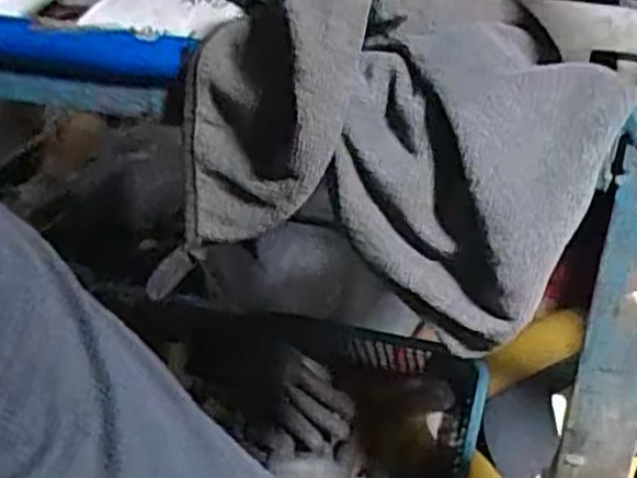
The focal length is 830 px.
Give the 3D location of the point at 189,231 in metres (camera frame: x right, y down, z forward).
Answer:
(-0.072, -0.004, 0.466)

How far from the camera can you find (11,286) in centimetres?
22.8

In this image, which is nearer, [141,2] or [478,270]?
[478,270]

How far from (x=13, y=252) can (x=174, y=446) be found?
7.4 cm

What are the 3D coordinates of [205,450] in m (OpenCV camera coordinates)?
(-0.035, 0.066, 0.258)

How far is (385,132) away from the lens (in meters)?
0.392

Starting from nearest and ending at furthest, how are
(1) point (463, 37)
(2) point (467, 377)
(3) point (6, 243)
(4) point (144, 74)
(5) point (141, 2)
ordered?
(3) point (6, 243) < (1) point (463, 37) < (4) point (144, 74) < (5) point (141, 2) < (2) point (467, 377)

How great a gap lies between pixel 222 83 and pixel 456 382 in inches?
20.27

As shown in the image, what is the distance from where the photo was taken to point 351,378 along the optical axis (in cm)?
89.1

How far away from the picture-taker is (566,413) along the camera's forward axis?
0.491 meters

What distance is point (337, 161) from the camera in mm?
403

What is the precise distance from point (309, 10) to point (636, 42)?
30.0 centimetres

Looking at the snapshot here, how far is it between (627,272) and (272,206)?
0.627 feet

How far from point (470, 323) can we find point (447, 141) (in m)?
0.104

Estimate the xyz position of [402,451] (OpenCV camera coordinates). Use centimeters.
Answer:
(9.2, 23.0, 88.5)

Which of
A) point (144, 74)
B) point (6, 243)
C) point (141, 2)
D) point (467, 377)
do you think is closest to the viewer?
point (6, 243)

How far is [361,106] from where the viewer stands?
0.394 metres

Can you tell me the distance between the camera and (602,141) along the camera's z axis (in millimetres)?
364

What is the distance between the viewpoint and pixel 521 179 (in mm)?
373

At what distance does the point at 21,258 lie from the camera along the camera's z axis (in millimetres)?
239

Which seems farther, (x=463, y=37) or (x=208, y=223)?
(x=208, y=223)

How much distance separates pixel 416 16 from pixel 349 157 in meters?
0.075
